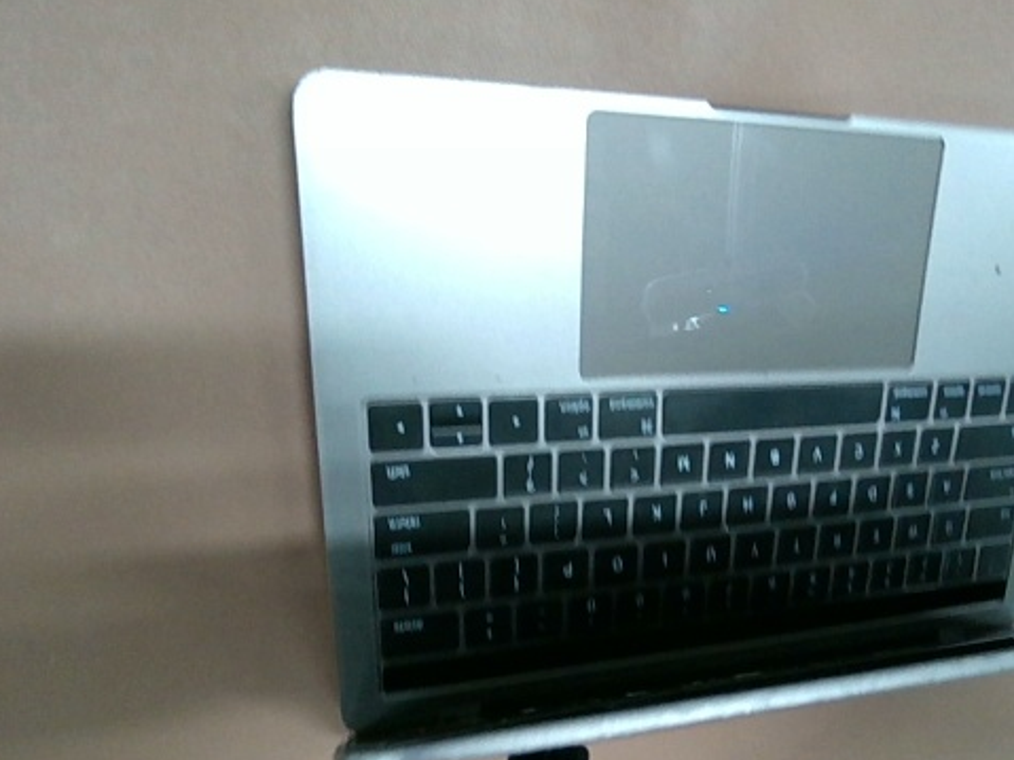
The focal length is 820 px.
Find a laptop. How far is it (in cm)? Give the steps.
Location: (691, 384)
Edges: (660, 726), (706, 102)
Span in pixels = sqrt((706 - 660)^2 + (726 - 102)^2) = 626 px
True span ≈ 21.7 cm
Distance = focal length * true span / span in pixels = 820 * 21.7 / 626 = 28.4 cm
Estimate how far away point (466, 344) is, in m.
0.26
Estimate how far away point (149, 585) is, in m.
0.25
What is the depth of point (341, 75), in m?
0.22
